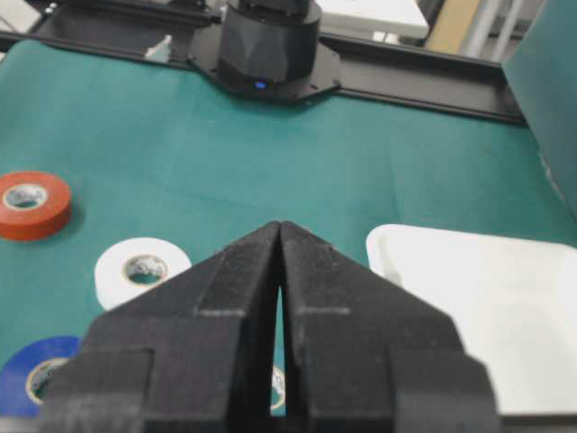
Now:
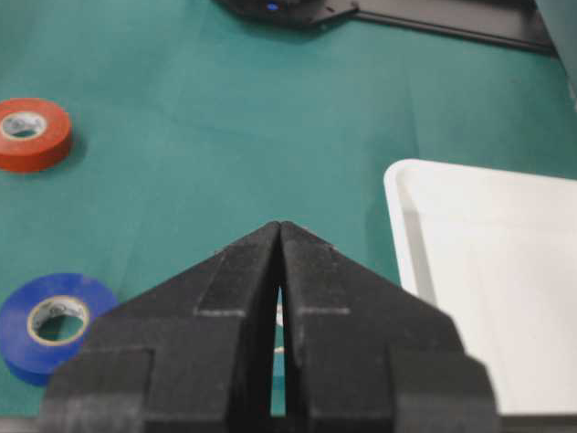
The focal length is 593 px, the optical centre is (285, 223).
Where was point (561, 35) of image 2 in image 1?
[530, 108]
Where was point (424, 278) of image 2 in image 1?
hidden
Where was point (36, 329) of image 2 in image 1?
[35, 390]
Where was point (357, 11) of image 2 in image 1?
[339, 88]
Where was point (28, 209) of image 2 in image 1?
[28, 275]
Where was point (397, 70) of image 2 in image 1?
[378, 142]
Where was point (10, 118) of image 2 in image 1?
[13, 190]
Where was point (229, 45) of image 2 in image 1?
[220, 120]
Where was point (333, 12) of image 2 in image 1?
[317, 89]
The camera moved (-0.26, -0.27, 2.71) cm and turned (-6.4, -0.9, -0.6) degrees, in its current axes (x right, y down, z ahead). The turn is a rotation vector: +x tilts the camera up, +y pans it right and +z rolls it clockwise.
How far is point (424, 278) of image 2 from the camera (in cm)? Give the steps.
In image 1: hidden, so can't triangulate
Depth ≈ 46.0 cm
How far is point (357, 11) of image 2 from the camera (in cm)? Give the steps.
In image 1: (339, 88)
Lens distortion: small
Corrected for the turn = (339, 88) rotated by (6.4, 0.9, 0.6) degrees = (352, 17)
Parallax in y = 17 − 11 = 6 px, too small to triangulate
Depth ≈ 72.4 cm
